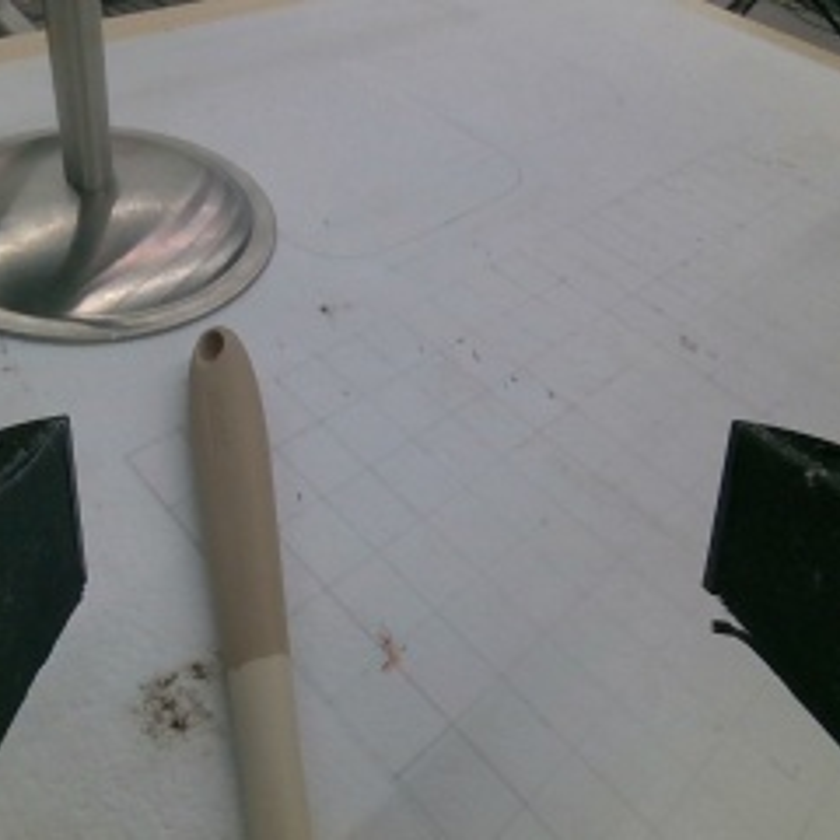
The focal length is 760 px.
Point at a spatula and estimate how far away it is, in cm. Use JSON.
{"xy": [246, 579], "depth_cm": 19.8}
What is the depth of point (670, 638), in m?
0.212
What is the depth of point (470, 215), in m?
0.347
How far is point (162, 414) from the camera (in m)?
0.245
